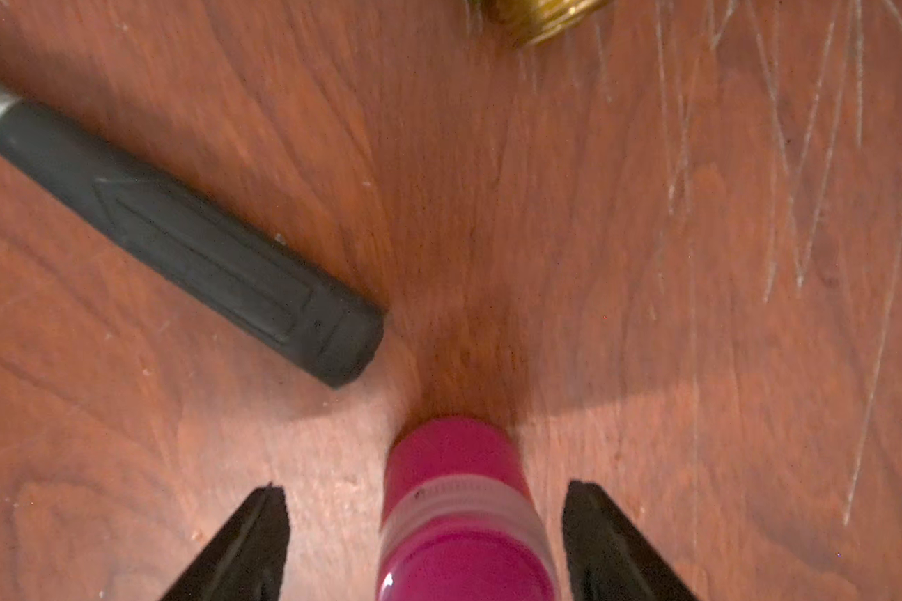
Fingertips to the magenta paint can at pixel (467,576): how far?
1.6 cm
